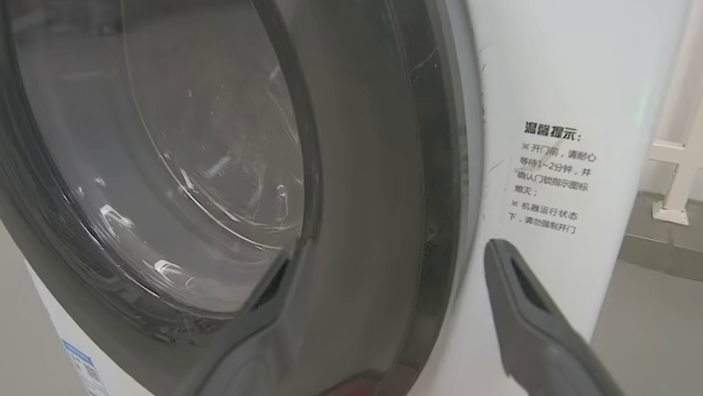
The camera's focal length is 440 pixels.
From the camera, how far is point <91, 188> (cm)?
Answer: The camera is 41 centimetres from point <91, 188>.
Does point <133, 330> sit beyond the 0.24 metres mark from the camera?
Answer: Yes
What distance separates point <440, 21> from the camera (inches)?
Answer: 6 inches or so.
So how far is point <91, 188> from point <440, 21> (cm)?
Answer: Roughly 38 centimetres.
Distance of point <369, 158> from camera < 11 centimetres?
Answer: No
